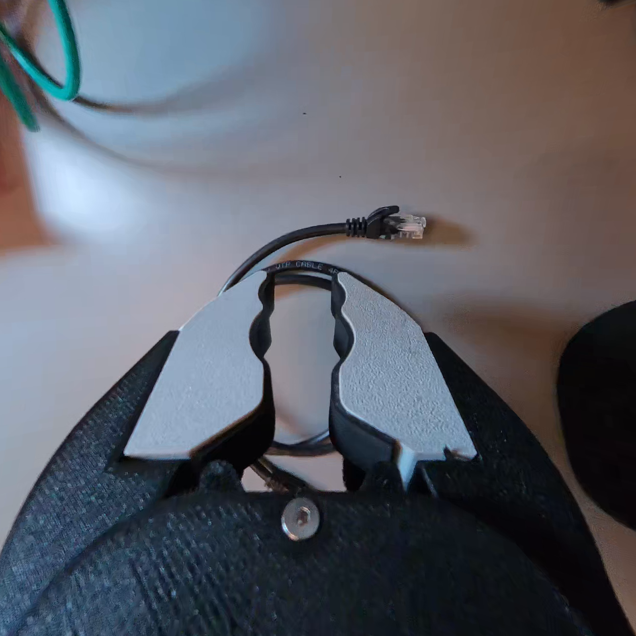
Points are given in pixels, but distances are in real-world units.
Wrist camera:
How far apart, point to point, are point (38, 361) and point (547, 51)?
roughly 0.347 m
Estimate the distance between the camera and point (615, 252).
roughly 0.171 m
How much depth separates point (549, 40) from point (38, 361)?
roughly 0.054 m
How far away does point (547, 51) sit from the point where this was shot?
roughly 0.156 m
